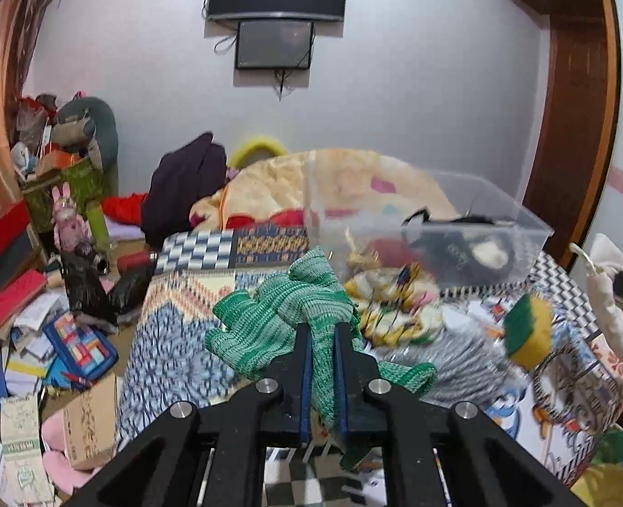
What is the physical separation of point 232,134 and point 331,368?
1591 mm

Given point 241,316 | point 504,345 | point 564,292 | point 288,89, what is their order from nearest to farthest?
point 241,316
point 504,345
point 564,292
point 288,89

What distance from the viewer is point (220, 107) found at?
1351mm

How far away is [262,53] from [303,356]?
1539 mm

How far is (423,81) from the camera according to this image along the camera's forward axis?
1.410m

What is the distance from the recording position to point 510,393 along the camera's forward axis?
0.153 m

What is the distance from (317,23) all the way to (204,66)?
26.11 inches

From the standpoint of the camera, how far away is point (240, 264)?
281 mm

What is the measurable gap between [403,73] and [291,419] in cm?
181.2

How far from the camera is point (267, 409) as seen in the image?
7.1 cm

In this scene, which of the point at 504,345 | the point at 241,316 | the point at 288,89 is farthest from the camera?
the point at 288,89

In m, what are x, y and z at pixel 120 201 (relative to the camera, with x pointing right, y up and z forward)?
(-0.734, 0.201, 0.880)

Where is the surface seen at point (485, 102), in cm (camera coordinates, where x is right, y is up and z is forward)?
(121.9, 109.0, 150.2)

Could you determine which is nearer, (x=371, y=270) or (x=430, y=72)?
(x=371, y=270)

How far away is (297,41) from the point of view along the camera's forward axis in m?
1.160

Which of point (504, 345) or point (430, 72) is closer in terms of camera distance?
point (504, 345)

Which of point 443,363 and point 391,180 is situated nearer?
point 443,363

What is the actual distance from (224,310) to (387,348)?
4.45 inches

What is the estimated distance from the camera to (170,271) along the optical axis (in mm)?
266

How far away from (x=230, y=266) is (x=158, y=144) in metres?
1.519

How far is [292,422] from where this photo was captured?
67 millimetres

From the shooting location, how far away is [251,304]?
144 millimetres

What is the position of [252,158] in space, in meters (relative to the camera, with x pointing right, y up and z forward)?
(-0.341, 0.544, 1.522)
